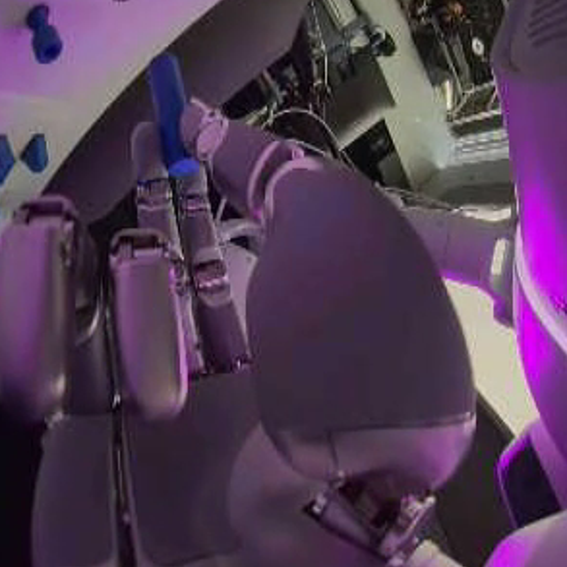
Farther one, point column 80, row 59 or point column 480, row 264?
point column 480, row 264
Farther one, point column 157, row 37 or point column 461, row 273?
point column 461, row 273
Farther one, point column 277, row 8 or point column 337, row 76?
point column 337, row 76
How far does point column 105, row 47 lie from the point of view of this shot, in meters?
~0.113 m
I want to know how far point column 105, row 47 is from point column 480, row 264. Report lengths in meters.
~0.507 m
